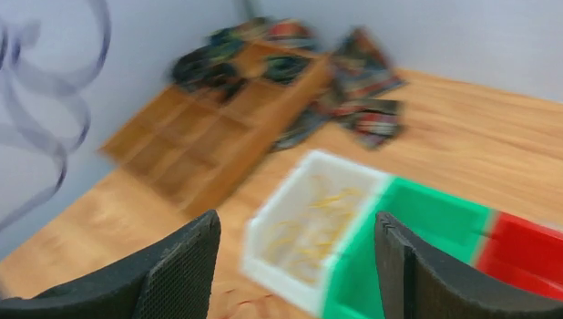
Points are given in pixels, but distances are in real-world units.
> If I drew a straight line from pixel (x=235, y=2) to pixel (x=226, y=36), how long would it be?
128 mm
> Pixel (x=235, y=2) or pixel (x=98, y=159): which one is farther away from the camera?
pixel (x=235, y=2)
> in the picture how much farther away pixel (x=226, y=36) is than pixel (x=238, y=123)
146 mm
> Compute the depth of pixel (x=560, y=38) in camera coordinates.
520 mm
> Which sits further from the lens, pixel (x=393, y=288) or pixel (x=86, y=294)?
pixel (x=393, y=288)
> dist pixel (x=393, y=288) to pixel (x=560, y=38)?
581 mm
